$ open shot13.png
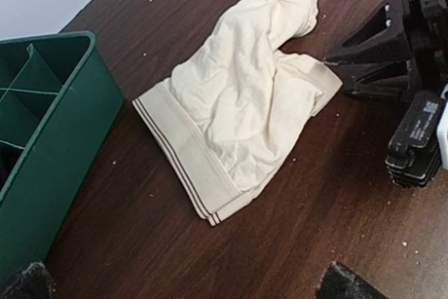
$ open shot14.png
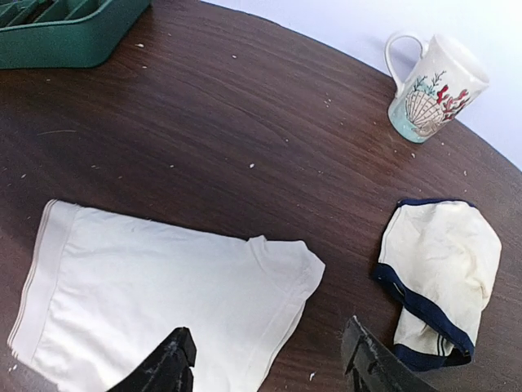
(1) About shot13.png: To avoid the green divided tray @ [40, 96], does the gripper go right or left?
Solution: right
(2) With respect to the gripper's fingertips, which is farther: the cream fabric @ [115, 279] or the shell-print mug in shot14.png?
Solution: the shell-print mug
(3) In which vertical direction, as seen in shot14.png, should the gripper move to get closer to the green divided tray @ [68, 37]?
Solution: up
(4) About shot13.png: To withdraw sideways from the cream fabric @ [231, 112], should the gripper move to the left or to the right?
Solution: left
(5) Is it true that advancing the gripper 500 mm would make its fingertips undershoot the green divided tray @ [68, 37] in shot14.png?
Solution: no
